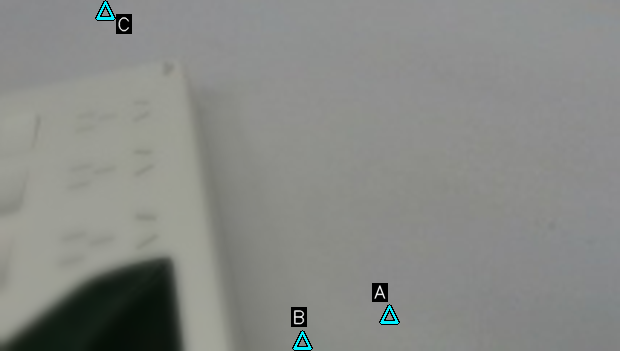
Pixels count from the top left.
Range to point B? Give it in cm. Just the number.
19.4
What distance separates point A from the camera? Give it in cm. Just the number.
19.6
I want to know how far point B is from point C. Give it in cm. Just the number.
36.2
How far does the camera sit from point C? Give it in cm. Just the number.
48.4
